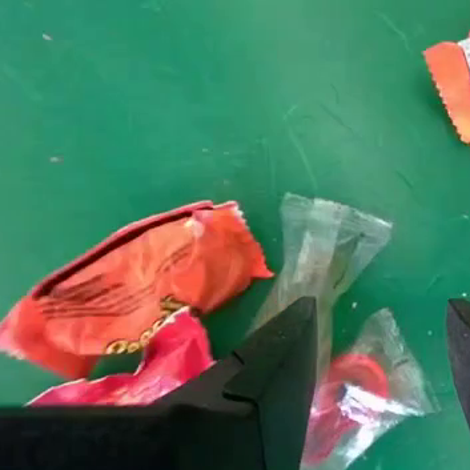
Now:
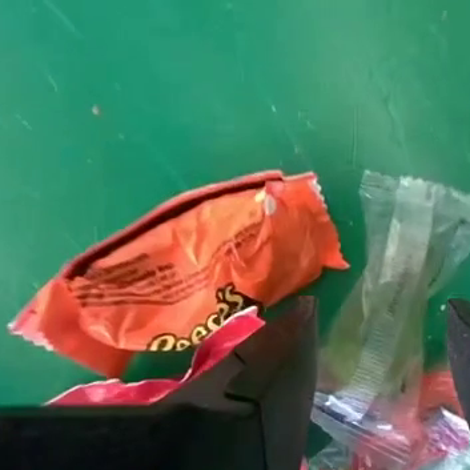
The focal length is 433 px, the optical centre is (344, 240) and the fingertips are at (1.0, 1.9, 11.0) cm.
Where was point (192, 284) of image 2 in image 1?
[141, 297]
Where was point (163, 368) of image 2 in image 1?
[116, 366]
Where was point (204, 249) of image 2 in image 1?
[149, 268]
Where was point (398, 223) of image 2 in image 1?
[310, 235]
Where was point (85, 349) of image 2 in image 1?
[51, 356]
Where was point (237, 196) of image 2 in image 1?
[175, 223]
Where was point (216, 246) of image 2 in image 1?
[158, 265]
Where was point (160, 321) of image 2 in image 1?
[114, 329]
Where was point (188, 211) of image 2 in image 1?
[135, 237]
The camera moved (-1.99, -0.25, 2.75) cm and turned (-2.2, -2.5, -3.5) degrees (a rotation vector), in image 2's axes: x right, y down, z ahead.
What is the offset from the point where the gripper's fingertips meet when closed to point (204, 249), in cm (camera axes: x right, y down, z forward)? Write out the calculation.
Match in image 1: (149, 268)
Lens distortion: small
Corrected for the turn = (149, 268) rotated by (2.2, 2.5, 3.5) degrees = (171, 240)
Disparity in x = 171 - 204 = -33 px
Pixels from centre = 171 - 344 = -173 px
Depth = (focal length * move right - pixels from centre * move ahead) / disparity = (433 * (-1.99) - (-173) * 2.75) / (-33) = (-861.67 - (-475.75)) / (-33) = -385.92 / (-33) = 11.7 cm
Right of the camera = (x - centre x) * depth / focal length = (204 - 344) * 11.7 / 433 = -3.8 cm
Down from the camera = (y - centre y) * depth / focal length = (249 - 240) * 11.7 / 433 = 0.2 cm
Offset = (right, down, depth) - fingertips = (-3.8, 0.2, 11.7) - (1.0, 1.9, 11.0) = (-4.8, -1.7, 0.7) cm
Between the fingers? maybe
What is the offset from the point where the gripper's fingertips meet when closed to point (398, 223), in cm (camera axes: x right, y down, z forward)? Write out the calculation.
Match in image 1: (310, 235)
Lens distortion: small
Corrected for the turn = (310, 235) rotated by (2.2, 2.5, 3.5) degrees = (330, 217)
Disparity in x = 330 - 398 = -68 px
Pixels from centre = 330 - 344 = -14 px
Depth = (focal length * move right - pixels from centre * move ahead) / disparity = (433 * (-1.99) - (-14) * 2.75) / (-68) = (-861.67 - (-38.5)) / (-68) = -823.17 / (-68) = 12.1 cm
Right of the camera = (x - centre x) * depth / focal length = (398 - 344) * 12.1 / 433 = 1.5 cm
Down from the camera = (y - centre y) * depth / focal length = (223 - 240) * 12.1 / 433 = -0.5 cm
Offset = (right, down, depth) - fingertips = (1.5, -0.5, 12.1) - (1.0, 1.9, 11.0) = (0.5, -2.4, 1.1) cm
Between the fingers? no
